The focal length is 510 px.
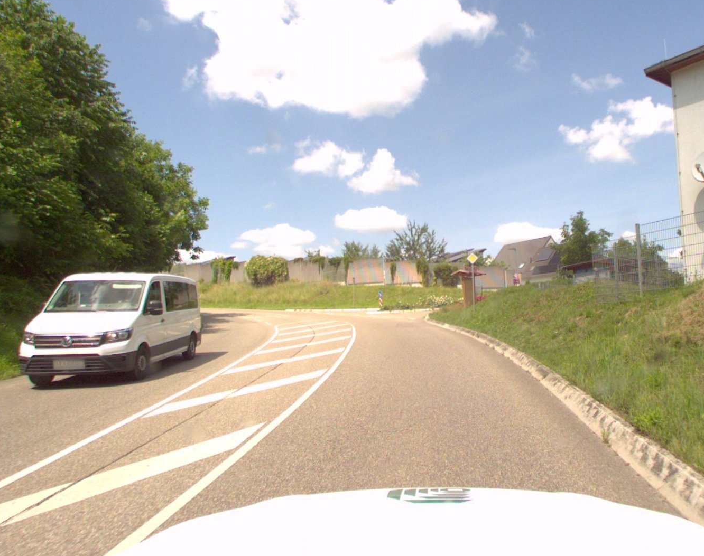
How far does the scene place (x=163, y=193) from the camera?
40470 mm

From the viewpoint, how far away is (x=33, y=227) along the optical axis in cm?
1821

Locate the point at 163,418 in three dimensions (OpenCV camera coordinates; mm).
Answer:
(-2488, 1907, 7346)

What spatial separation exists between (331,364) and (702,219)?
959 centimetres

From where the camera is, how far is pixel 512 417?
6260mm

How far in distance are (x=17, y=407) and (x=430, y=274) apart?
53.8m

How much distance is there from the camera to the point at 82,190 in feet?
78.2

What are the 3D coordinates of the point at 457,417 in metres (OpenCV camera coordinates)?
(1.42, 1.79, 6.48)

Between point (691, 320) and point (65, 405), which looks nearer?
point (691, 320)

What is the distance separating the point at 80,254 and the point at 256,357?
858 cm

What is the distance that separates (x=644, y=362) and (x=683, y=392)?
76.8 inches

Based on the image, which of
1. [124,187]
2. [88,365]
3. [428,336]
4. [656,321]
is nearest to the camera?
[656,321]

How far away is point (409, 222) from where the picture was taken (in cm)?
6761

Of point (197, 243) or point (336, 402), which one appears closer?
point (336, 402)

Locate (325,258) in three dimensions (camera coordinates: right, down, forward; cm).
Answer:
(-282, -242, 6905)

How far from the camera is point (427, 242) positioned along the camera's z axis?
65.5 m

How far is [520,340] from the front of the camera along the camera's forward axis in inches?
526

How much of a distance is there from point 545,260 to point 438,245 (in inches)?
852

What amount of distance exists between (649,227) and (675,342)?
14.6ft

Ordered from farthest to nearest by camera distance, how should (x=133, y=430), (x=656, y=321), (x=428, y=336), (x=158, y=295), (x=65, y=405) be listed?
(x=428, y=336) > (x=158, y=295) > (x=65, y=405) > (x=656, y=321) > (x=133, y=430)

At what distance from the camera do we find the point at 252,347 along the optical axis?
18735 millimetres

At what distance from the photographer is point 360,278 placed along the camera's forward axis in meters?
64.1
